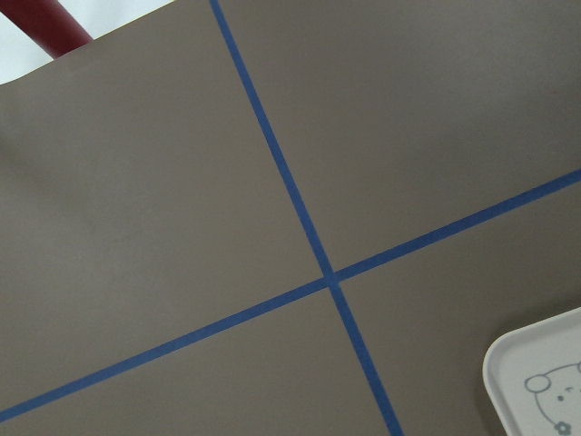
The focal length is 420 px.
the spot at pixel (97, 364) depth value ... 404 mm
the spot at pixel (470, 421) depth value ... 325 mm
the spot at pixel (391, 122) distance from lens ... 414 mm
estimated depth of the spot at pixel (129, 282) ... 422 mm
depth order the spot at pixel (297, 97) vs the spot at pixel (235, 363) - farther ... the spot at pixel (297, 97)
the spot at pixel (106, 356) depth ... 404 mm
distance the spot at pixel (235, 363) to the spot at pixel (470, 421) ... 197 mm
est. distance the spot at pixel (97, 364) to the spot at pixel (297, 97) ... 331 mm
